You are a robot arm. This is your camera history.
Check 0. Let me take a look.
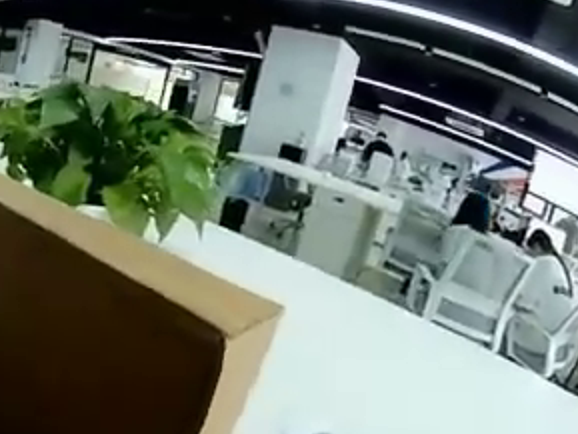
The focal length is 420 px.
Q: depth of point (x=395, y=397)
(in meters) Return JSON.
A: {"estimate_m": 0.57}
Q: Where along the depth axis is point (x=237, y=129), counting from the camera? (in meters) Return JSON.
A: {"estimate_m": 5.90}
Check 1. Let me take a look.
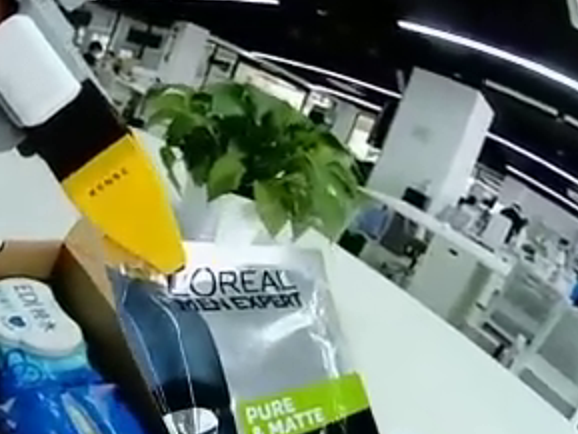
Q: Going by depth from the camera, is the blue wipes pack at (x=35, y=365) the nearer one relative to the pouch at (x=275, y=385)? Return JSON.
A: {"estimate": false}
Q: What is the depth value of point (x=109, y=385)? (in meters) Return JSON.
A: {"estimate_m": 0.27}
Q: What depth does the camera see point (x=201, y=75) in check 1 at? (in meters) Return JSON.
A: {"estimate_m": 6.41}
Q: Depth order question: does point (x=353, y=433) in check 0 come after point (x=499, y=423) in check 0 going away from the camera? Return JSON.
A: {"estimate": false}
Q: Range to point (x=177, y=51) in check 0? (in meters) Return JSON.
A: {"estimate_m": 5.86}
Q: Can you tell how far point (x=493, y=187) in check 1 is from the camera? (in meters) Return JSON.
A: {"estimate_m": 6.37}
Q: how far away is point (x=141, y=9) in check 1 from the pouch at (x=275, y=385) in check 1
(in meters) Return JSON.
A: {"estimate_m": 7.28}
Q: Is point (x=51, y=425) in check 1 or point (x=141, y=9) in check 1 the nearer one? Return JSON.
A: {"estimate": "point (x=51, y=425) in check 1"}
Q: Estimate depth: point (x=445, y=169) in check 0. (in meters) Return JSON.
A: {"estimate_m": 6.28}
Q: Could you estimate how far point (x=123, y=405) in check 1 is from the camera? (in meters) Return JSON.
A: {"estimate_m": 0.25}
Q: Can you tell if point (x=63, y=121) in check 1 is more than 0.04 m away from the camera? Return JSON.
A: {"estimate": true}
